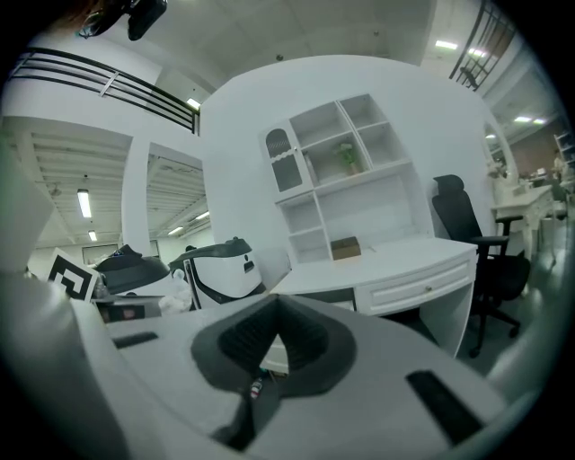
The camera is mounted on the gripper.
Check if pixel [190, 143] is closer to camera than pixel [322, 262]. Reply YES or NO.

NO.

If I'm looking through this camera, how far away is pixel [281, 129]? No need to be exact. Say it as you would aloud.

Thirty-five inches.

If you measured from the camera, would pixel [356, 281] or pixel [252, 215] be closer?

Pixel [356, 281].

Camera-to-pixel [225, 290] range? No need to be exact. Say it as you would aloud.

Thirty-one inches.

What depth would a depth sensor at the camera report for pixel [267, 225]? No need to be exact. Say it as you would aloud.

Fifty inches.

